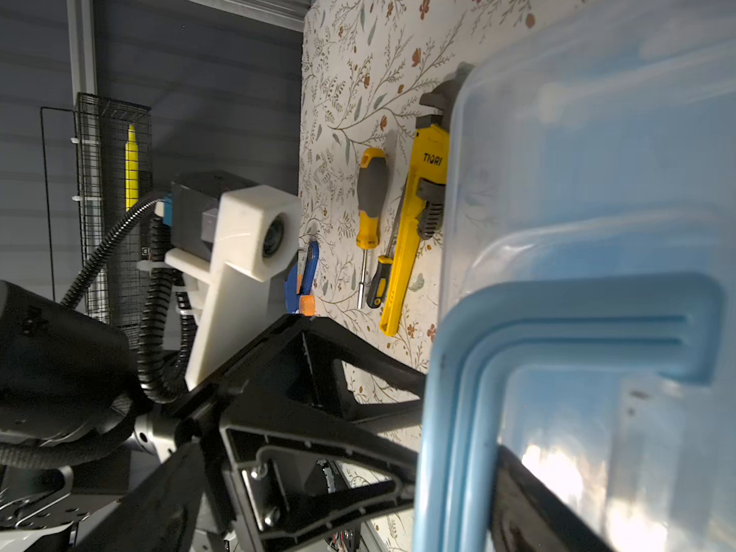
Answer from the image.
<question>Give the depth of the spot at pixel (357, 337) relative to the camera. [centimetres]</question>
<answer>About 18.0 cm</answer>
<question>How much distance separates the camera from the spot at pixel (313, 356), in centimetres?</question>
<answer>About 18.4 cm</answer>
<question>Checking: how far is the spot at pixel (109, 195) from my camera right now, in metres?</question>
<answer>About 0.570 m</answer>
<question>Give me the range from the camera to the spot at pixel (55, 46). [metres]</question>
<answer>About 0.511 m</answer>
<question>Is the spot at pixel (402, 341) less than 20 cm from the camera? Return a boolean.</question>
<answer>False</answer>
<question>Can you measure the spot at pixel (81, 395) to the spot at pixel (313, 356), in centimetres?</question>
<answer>About 10.8 cm</answer>
